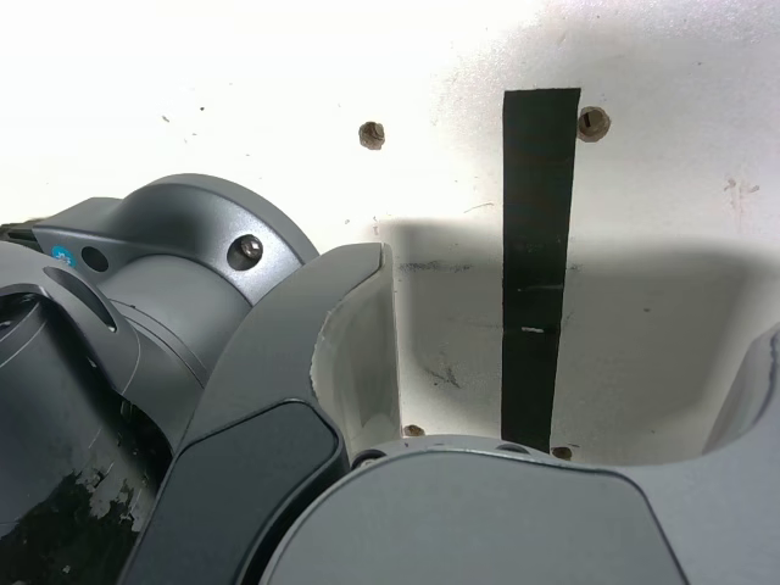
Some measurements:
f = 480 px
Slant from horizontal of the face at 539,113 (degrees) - 1 degree
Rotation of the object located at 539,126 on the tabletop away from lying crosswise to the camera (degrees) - 83 degrees
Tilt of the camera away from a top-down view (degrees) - 37 degrees
